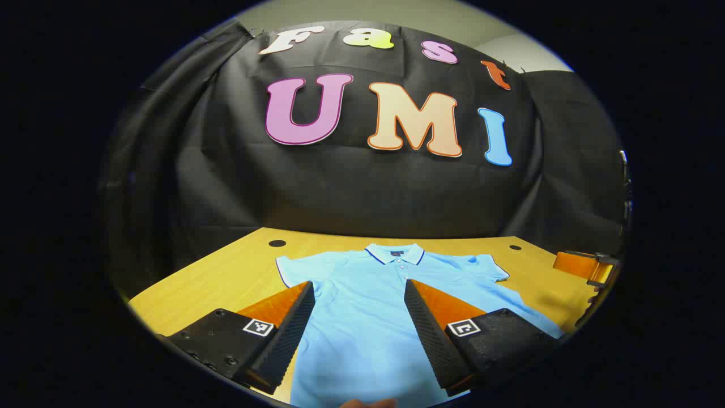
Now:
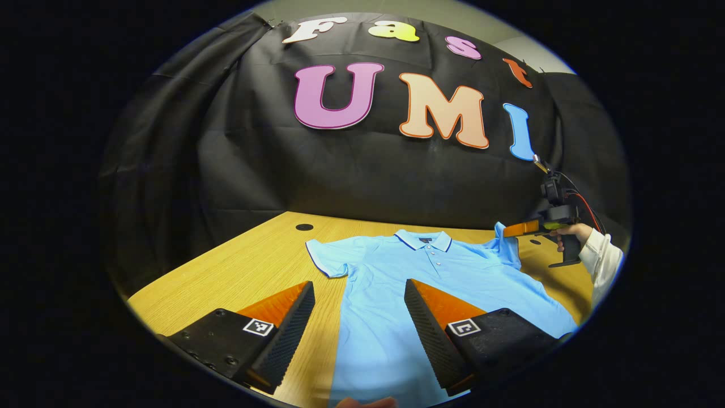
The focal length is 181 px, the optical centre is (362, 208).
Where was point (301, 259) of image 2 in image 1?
[270, 276]
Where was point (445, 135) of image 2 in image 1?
[415, 145]
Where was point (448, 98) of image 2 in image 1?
[419, 107]
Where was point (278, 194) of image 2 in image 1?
[252, 210]
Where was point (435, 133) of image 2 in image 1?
[405, 144]
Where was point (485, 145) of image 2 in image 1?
[457, 153]
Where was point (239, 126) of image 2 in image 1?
[215, 142]
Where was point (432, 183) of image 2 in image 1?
[403, 195]
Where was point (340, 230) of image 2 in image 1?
[311, 246]
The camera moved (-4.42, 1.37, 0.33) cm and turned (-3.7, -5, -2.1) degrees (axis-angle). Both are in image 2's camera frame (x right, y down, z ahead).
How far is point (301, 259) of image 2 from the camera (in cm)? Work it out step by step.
Same point in image 1: (270, 276)
Lens distortion: too large to triangulate
Estimated depth ≈ 34.2 cm
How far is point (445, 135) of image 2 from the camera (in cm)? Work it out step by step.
Same point in image 1: (415, 145)
Lens distortion: too large to triangulate
Estimated depth ≈ 50.0 cm
